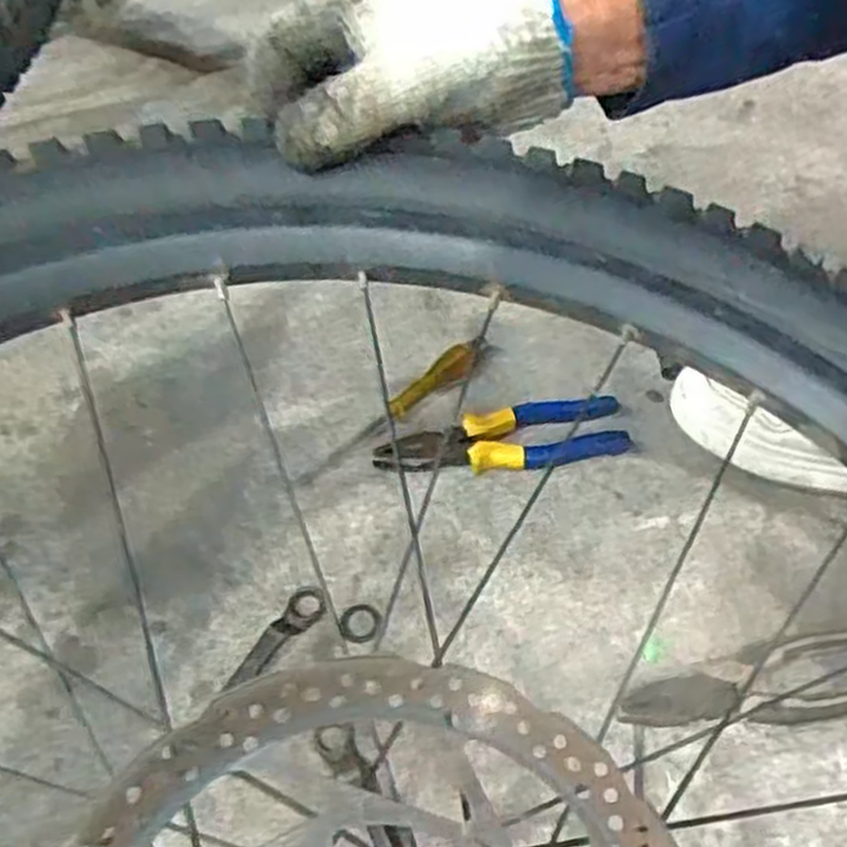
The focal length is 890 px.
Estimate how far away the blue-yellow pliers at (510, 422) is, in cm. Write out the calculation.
Edge pixels: (373, 464), (625, 432)
True size across the line of sight ≈ 19.7 cm
Size in the image = √((625 - 373)² + (464 - 432)²) = 254 px
Distance from the camera = focal length × true size / size in the image = 890 × 19.7 / 254 = 69.0 cm
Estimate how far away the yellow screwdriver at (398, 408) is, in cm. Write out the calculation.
Edge pixels: (299, 482), (482, 344)
True size across the line of sight ≈ 18.4 cm
Size in the image = √((482 - 299)² + (482 - 344)²) = 229 px
Distance from the camera = focal length × true size / size in the image = 890 × 18.4 / 229 = 71.5 cm
